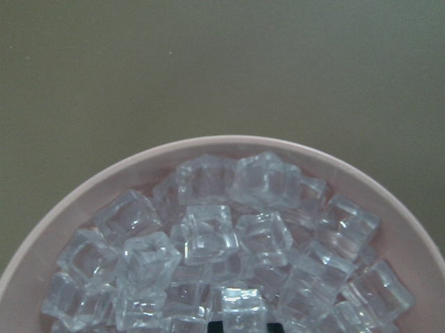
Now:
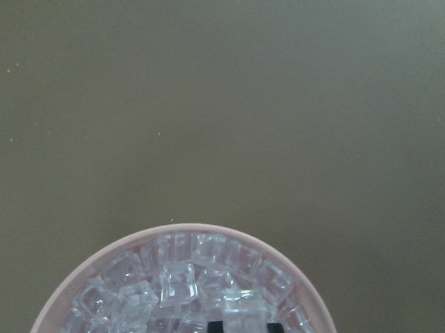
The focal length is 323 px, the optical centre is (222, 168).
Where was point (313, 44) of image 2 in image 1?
out of view
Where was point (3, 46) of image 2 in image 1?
out of view
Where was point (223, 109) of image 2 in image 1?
out of view
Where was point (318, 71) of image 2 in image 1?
out of view
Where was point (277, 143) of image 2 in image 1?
out of view
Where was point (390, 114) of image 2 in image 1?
out of view
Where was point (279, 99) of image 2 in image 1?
out of view
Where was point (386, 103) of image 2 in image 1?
out of view
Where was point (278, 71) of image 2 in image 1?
out of view
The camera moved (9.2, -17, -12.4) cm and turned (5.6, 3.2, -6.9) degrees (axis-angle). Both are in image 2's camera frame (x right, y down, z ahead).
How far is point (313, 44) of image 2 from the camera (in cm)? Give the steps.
In image 1: out of view, so can't triangulate
Depth ≈ 42.8 cm
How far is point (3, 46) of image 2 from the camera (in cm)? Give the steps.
In image 1: out of view, so can't triangulate
Depth ≈ 38.4 cm
